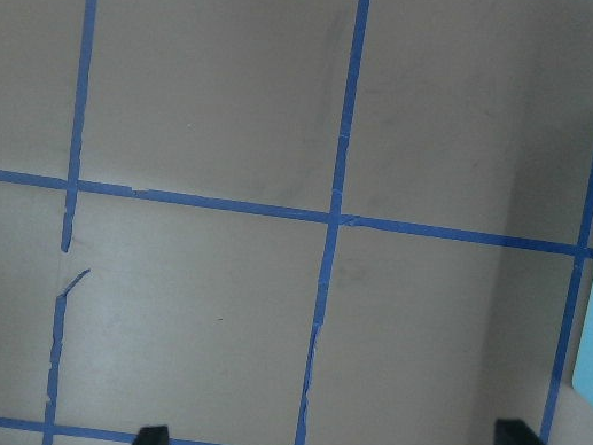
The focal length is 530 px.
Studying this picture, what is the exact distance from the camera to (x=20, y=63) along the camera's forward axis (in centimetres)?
48.8

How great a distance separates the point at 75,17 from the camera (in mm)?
486

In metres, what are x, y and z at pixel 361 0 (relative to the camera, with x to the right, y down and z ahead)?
(0.059, -0.200, 0.490)

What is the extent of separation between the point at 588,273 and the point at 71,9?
1.776 feet

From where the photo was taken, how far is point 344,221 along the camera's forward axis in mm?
504

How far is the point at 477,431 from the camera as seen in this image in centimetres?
52.3

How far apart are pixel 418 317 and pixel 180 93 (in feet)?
1.007

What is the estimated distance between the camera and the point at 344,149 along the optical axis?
0.500 m

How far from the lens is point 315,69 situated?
49.3cm

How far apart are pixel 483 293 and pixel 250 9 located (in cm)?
34.2

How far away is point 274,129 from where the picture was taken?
19.55 inches

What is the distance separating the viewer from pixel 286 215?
1.650 feet

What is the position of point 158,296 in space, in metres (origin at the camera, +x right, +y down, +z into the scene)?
(-0.132, 0.071, 0.506)

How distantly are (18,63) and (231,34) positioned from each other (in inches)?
7.69

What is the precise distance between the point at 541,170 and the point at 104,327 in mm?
441

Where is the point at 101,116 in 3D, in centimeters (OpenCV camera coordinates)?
(-17.9, -9.8, 49.3)

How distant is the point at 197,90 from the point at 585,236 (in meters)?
0.391

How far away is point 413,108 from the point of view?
49.8cm
